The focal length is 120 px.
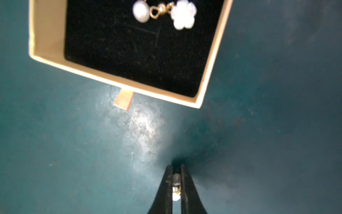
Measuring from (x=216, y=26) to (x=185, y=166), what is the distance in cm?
9.5

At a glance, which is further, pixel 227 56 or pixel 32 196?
pixel 32 196

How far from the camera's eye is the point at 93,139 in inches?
4.20

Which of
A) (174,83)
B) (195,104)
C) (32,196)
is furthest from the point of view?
(32,196)

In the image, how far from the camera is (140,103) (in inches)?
3.80

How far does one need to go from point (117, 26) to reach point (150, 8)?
27 mm

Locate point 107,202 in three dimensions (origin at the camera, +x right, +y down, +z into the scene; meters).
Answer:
(-0.062, 0.087, 0.116)

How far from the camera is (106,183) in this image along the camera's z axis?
0.369 feet

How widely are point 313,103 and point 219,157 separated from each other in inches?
2.89

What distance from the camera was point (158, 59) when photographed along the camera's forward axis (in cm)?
8.9

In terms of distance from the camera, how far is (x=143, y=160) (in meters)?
0.10

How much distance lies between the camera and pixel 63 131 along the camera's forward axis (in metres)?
0.11

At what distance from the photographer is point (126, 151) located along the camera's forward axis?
0.10m

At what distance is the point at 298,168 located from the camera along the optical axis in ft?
0.30

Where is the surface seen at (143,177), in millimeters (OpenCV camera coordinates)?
(-26, 60, 107)

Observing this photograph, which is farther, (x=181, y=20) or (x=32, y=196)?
(x=32, y=196)

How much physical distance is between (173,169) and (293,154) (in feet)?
0.30

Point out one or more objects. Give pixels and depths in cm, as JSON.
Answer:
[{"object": "pearl-and-flower earring", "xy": [162, 11], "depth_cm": 8.2}, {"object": "drawer", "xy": [46, 42], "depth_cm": 7.8}, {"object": "desk", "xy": [74, 157], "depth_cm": 11.2}]
